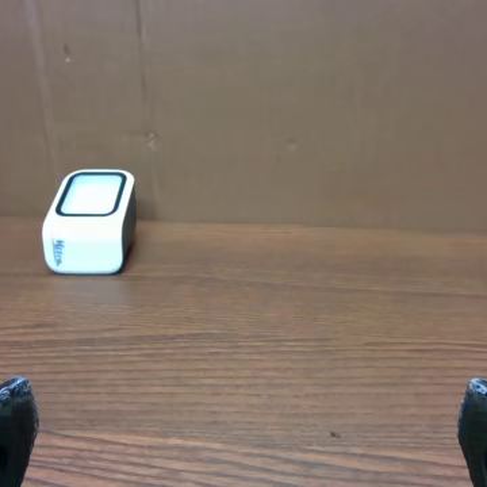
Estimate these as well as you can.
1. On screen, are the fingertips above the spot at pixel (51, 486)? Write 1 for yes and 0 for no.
1
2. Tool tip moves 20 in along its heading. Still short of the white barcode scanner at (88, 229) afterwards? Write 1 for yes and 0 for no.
0
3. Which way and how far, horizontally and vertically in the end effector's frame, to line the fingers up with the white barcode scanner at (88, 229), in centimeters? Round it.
18 cm left, 12 cm down
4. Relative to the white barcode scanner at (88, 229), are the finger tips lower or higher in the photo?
lower
